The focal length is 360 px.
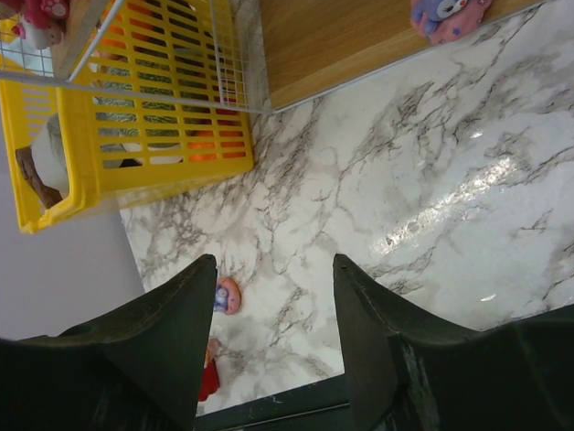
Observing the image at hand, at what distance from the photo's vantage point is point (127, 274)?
3.054 feet

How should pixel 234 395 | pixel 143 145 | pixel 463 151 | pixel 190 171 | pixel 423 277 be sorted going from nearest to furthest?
pixel 463 151
pixel 423 277
pixel 143 145
pixel 190 171
pixel 234 395

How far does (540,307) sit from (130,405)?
307mm

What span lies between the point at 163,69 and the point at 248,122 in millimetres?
135

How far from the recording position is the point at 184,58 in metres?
0.434

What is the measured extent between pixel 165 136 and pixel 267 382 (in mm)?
393

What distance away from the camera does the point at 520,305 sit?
11.14 inches

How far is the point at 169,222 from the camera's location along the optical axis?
74.0cm

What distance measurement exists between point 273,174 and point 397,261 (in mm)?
205

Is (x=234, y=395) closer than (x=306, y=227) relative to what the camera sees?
No

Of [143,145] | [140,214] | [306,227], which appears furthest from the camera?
[140,214]

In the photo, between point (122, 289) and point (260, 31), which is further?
point (122, 289)

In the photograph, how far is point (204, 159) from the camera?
446 mm

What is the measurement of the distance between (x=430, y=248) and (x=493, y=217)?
0.062 m

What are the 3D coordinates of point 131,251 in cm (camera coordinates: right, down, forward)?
(-42.2, 9.7, 96.8)

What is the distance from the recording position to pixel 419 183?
33.5 centimetres

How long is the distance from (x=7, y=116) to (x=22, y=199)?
0.489ft

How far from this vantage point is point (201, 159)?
17.50 inches

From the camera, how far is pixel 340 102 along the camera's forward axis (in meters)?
0.390

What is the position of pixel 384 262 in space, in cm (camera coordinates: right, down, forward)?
(10.1, 4.9, 37.3)

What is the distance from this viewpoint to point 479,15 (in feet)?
0.832

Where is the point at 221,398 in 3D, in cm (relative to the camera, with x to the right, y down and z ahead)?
(-12.3, 34.3, 66.8)
